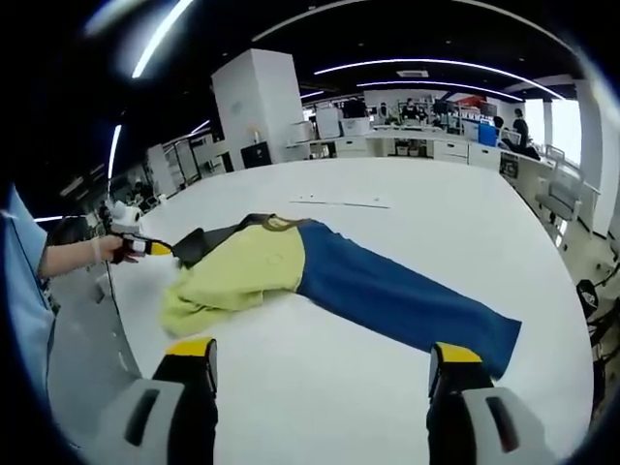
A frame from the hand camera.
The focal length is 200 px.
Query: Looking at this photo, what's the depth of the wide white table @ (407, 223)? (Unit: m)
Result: Maybe 0.389 meters.
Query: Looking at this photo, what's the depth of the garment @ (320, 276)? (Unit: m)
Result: Maybe 0.293 meters.
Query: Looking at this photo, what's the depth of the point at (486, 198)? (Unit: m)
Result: Maybe 0.426 meters.
